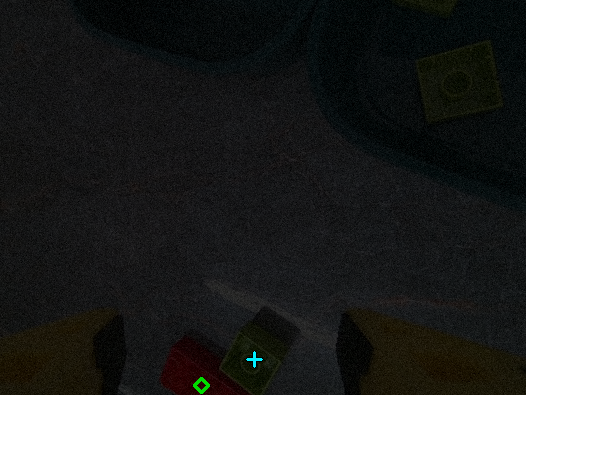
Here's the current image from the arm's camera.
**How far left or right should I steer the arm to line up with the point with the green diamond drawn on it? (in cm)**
1.9 cm left

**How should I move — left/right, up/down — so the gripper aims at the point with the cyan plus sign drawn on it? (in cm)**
1.6 cm right, 13.5 cm down

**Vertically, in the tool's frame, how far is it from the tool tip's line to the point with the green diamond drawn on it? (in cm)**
16.4 cm down

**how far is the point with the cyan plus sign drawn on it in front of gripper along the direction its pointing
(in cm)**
9.9 cm

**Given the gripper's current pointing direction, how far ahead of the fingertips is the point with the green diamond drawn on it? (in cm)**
10.2 cm

